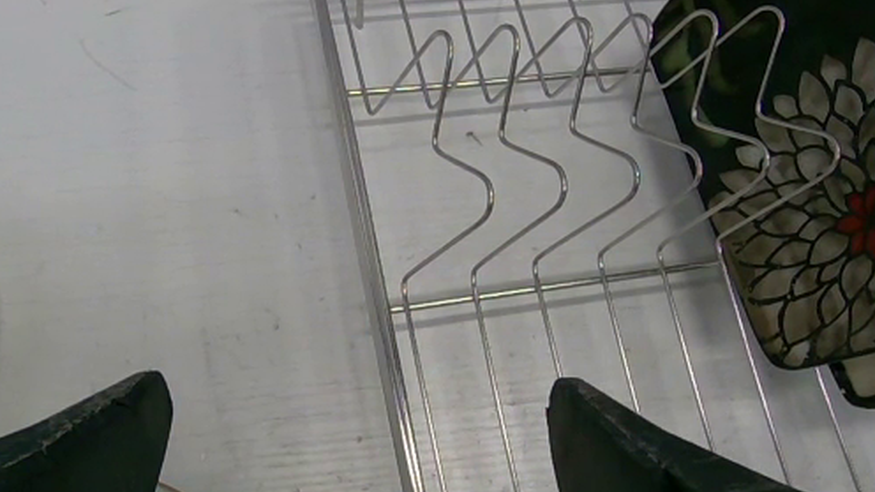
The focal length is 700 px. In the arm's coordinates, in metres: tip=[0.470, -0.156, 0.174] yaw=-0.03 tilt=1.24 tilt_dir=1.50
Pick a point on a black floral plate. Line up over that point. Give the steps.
Black floral plate: pixel (842, 261)
Where the gripper would land: (321, 478)
Error right in the picture ≈ 0.206 m
Error up in the picture ≈ 0.082 m
Picture right, in the arm's axes = (cos(yaw), sin(yaw)) = (cos(-0.03), sin(-0.03)) = (1.000, -0.030)
Picture up, in the arm's axes = (-sin(yaw), cos(yaw)) = (0.030, 1.000)
Move = error right × picture right + error up × picture up = 0.206 × (1.000, -0.030) + 0.082 × (0.030, 1.000) = (0.208, 0.076) m
Goal = tip + move = (0.470, -0.156) + (0.208, 0.076) = (0.678, -0.080) m
Distance to move = √(0.208² + 0.076²) = 0.221 m
Lined up to begin with (within 0.02 m)? 0.221 ≥ 0.02, so no
